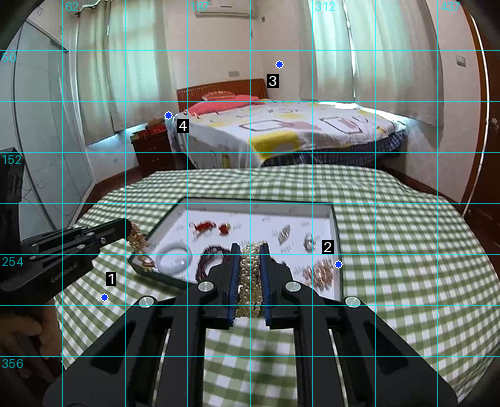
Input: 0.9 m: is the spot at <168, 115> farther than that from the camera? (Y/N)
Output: Y.
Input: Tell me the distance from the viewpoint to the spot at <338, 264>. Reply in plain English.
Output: Its depth is about 0.24 m.
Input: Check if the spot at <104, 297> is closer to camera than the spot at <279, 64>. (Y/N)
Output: Y.
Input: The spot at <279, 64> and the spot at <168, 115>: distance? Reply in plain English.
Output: About 1.66 m.
